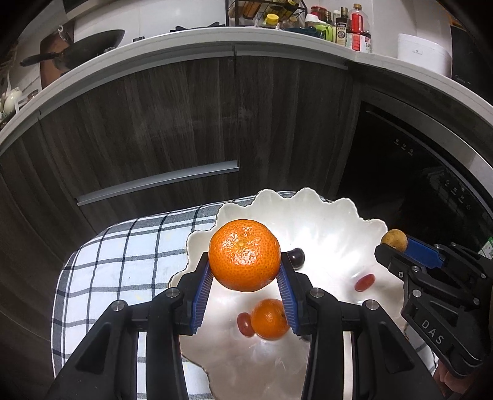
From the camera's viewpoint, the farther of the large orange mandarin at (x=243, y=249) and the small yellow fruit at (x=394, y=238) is the small yellow fruit.
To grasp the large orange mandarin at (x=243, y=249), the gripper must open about 4.1 cm.
